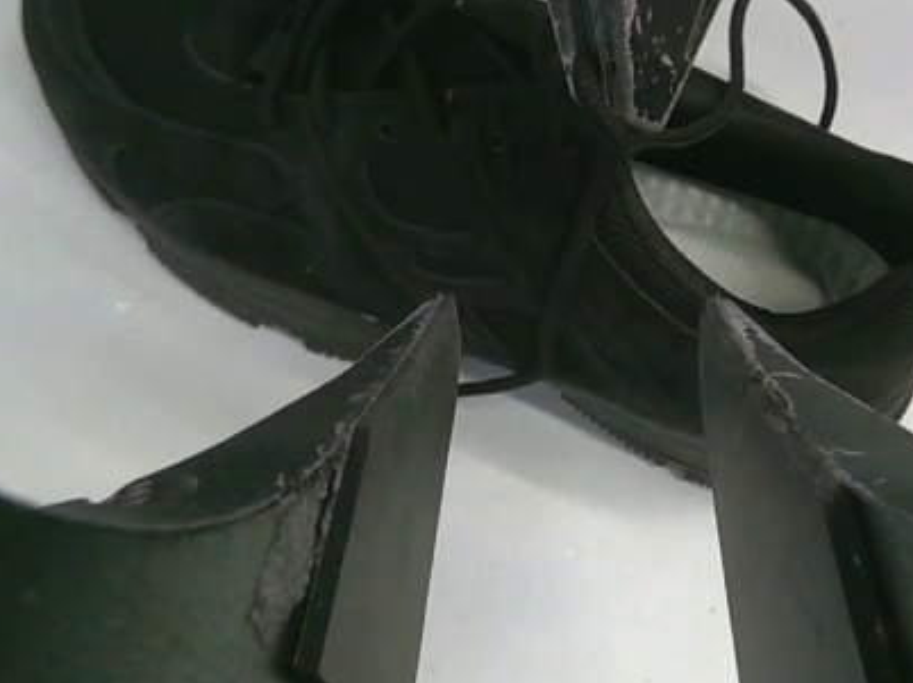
- Which direction, left or right, aligns the end effector with the shoe near (x=339, y=146)?
- Left
- If the hand keeps moving straight where it points, how far until the fingertips are level with the shoe near (x=339, y=146)?
- 7.3 centimeters
